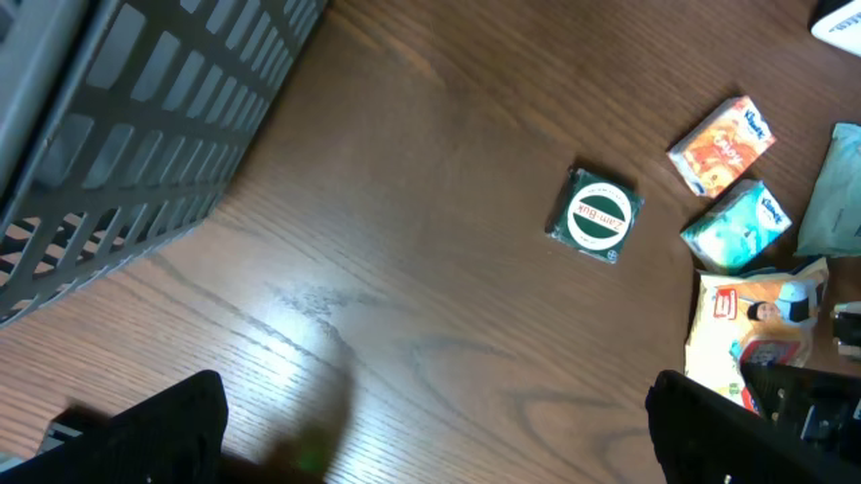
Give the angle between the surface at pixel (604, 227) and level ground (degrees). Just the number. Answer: 2
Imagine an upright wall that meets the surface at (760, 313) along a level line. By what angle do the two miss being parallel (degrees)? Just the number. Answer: 83
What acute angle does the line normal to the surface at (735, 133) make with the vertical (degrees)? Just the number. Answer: 1
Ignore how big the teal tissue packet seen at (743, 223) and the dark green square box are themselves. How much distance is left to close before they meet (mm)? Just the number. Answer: 50
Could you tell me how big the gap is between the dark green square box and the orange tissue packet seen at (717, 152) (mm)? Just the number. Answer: 44
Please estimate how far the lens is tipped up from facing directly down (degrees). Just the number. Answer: 8
